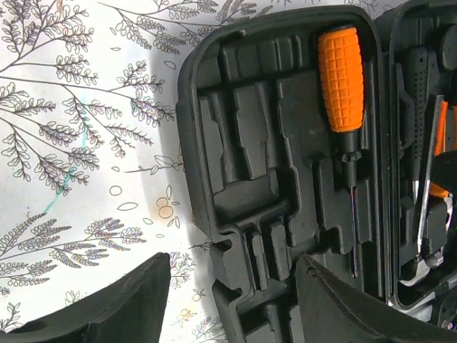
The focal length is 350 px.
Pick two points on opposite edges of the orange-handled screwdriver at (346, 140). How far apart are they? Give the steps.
Physical span ≈ 18.3 cm
Endpoints: (338, 29), (357, 276)
Apparent span = √((357 - 338)² + (276 - 29)²) = 248 px
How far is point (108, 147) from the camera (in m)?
0.184
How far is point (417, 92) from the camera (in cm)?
27.5
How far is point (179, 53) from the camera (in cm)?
19.2
